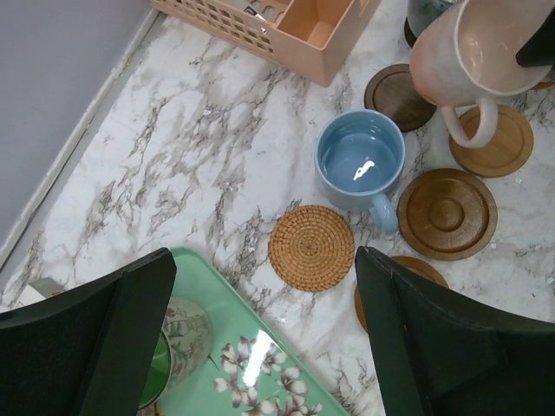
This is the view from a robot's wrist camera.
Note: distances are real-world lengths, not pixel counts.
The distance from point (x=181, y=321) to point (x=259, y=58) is 0.361 metres.
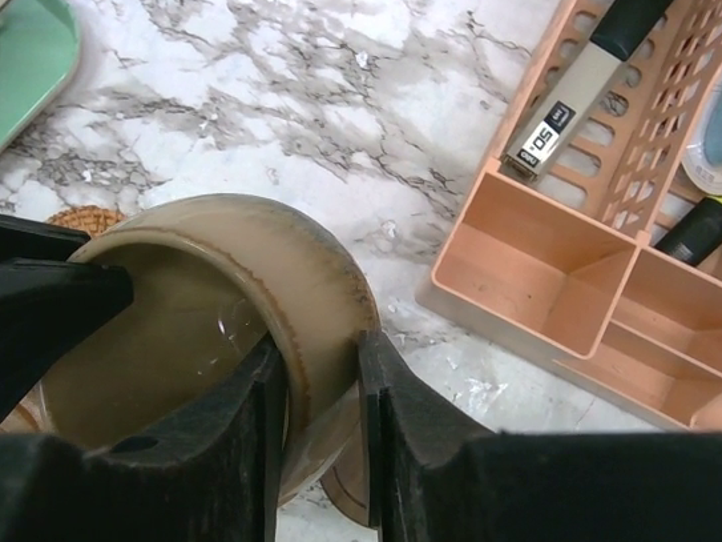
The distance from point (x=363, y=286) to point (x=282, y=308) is 0.037 metres.
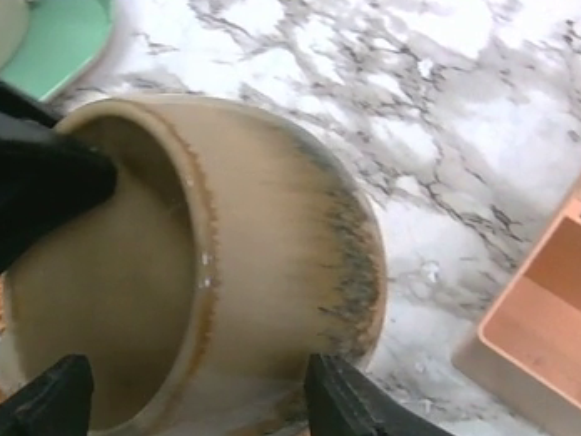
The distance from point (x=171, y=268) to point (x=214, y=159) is 0.075 metres.
